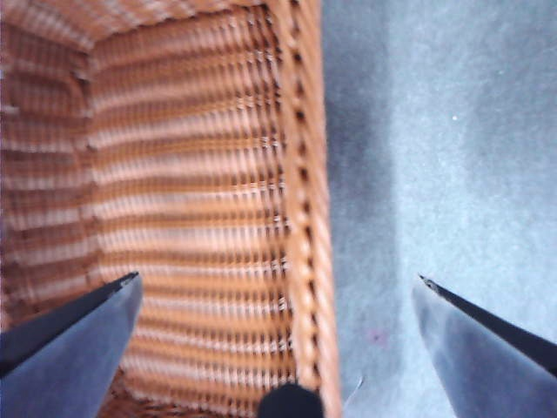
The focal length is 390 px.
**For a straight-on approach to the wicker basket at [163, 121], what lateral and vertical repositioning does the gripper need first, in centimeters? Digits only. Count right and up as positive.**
-6.8, 3.8

